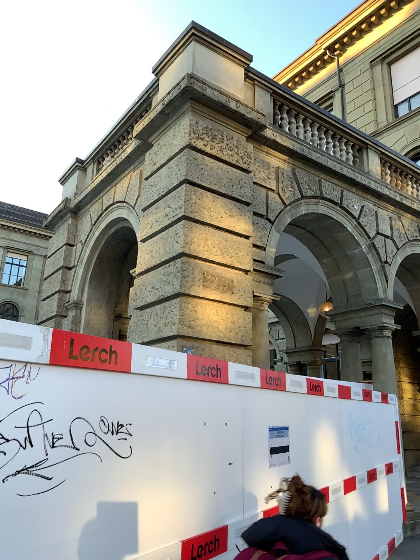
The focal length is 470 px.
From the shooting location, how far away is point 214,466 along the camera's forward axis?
2932 mm

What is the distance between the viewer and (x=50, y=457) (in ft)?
6.18

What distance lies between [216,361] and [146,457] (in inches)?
35.1

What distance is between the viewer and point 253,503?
3.27 m

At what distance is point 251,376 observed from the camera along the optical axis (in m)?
3.47

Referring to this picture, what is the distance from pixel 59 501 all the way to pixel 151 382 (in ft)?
2.47

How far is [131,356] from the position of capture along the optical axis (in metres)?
2.38

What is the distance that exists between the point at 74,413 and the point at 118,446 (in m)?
0.31

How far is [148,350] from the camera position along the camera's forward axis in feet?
8.14

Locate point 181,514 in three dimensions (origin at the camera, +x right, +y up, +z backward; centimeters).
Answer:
(-15, -132, -257)

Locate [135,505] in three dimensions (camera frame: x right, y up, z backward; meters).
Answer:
(-0.36, -1.12, -2.25)

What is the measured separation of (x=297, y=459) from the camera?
4.14m

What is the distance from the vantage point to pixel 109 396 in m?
2.22

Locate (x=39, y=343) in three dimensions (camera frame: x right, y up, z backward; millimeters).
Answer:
(-686, -280, -1884)

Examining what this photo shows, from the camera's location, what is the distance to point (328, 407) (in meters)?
4.81
